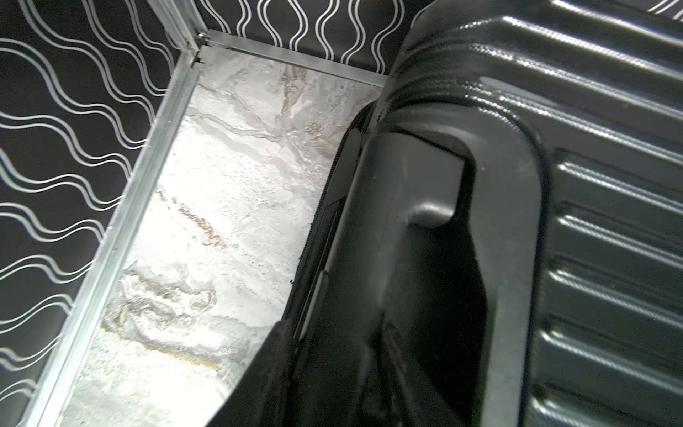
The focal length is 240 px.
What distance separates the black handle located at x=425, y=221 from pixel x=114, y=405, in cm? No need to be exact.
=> ~33 cm
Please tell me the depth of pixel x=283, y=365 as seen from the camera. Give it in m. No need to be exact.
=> ~0.08 m
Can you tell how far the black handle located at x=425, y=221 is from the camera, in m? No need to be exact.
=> ~0.09 m
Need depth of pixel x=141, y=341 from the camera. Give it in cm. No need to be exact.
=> ~24 cm
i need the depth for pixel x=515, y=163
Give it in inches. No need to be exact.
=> ~3 in
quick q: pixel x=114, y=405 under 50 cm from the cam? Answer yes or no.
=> Yes
